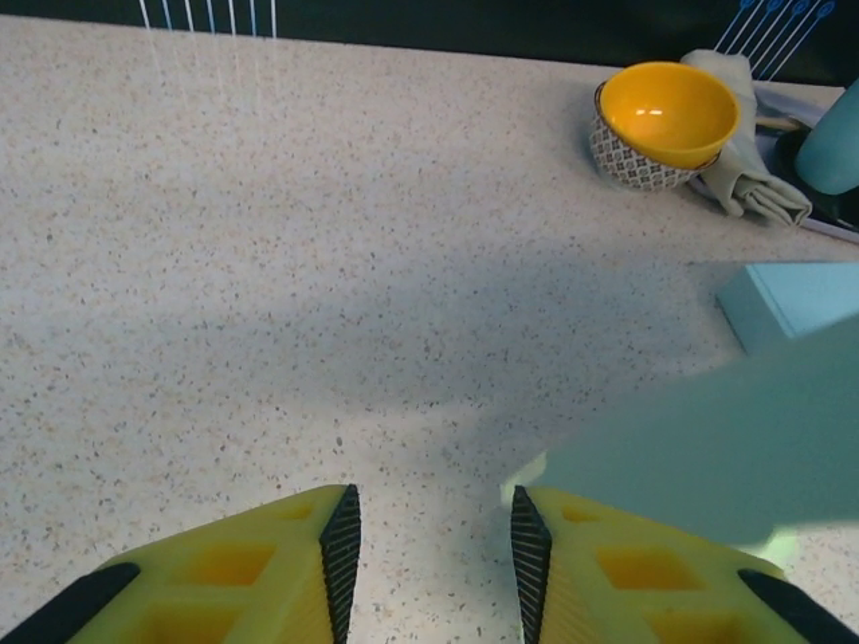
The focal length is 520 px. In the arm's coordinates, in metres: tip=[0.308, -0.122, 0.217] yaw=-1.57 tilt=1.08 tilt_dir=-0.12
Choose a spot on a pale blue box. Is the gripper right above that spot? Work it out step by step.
Pale blue box: at (773, 302)
Spot straight below the gripper: (343, 614)
Offset right in the picture: about 0.290 m
Offset up in the picture: about 0.206 m
Picture right, in the arm's axes = (cos(yaw), sin(yaw)) = (cos(-1.57), sin(-1.57)) = (0.001, -1.000)
Picture up, in the arm's axes = (-sin(yaw), cos(yaw)) = (1.000, 0.001)
Move = offset right * picture right + offset up * picture up = 0.290 * (0.001, -1.000) + 0.206 * (1.000, 0.001) = (0.206, -0.290) m
Target = tip + move = (0.308, -0.122) + (0.206, -0.290) = (0.514, -0.412) m
Length of the move = sqrt(0.206^2 + (-0.290)^2) = 0.356 m
Lined up (within 0.02 m)? 0.356 >= 0.02, so no
